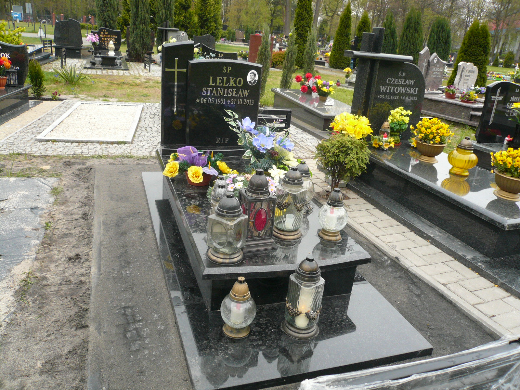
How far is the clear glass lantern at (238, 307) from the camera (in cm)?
173.8
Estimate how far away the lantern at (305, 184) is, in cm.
244.0
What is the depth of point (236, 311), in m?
1.66
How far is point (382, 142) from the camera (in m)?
3.81
